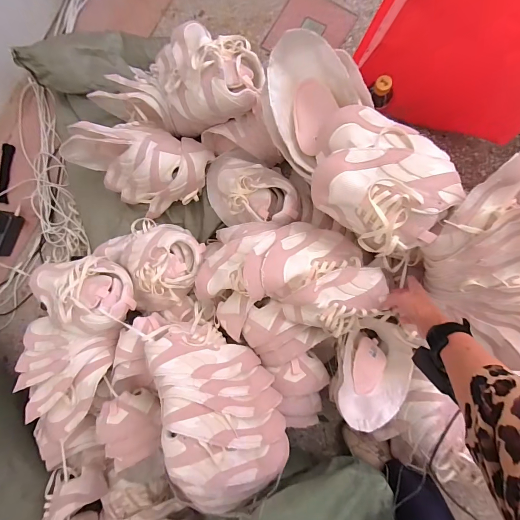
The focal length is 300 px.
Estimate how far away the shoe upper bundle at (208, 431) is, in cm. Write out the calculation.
Edge pixels: (188, 323), (222, 515)
Physical span ≈ 37.0 cm
Apparent span = √((222 − 188)² + (515 − 323)²) = 195 px
Depth = focal length × physical span / apparent span = 300 × 37.0 / 195 = 56.9 cm
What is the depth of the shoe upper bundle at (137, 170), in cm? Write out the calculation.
Edge pixels: (69, 126), (205, 184)
Physical span ≈ 36.1 cm
Apparent span = √((205 − 69)² + (184 − 126)²) = 148 px
Depth = focal length × physical span / apparent span = 300 × 36.1 / 148 = 73.2 cm
